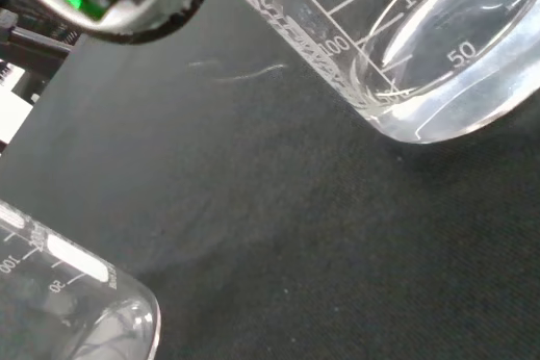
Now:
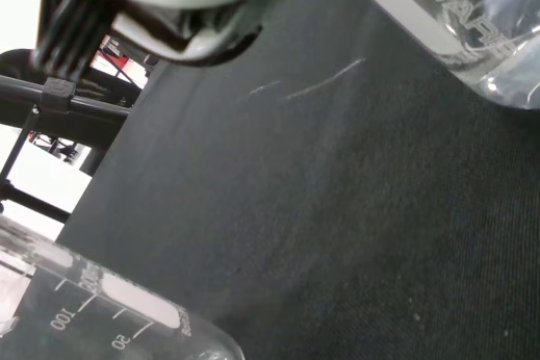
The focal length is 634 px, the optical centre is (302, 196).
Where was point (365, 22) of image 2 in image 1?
hidden
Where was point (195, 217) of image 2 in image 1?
[128, 177]
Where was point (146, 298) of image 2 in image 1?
[82, 255]
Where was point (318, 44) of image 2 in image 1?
[253, 34]
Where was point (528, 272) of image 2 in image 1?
[359, 268]
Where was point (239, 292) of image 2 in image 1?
[161, 252]
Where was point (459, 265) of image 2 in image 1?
[320, 256]
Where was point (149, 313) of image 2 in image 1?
[81, 267]
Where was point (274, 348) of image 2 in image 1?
[183, 301]
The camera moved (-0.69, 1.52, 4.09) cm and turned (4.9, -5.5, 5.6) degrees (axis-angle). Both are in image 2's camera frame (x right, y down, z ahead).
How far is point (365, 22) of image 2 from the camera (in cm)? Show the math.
Same point in image 1: hidden, so can't triangulate
Depth by eye ≈ 23.8 cm
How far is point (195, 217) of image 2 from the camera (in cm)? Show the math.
Same point in image 1: (128, 177)
Lens distortion: small
Corrected for the turn = (128, 177) rotated by (-4.9, 5.5, -5.6) degrees = (193, 245)
Shift in y = 245 − 217 = 28 px
Pixels from centre = 245 − 196 = 49 px
Depth = (focal length × move down − pixels from centre × move ahead) / shift = (634 × 1.52 − 49 × 4.09) / 28 = (963.68 − 200.41) / 28 = 763.27 / 28 = 27.3 cm
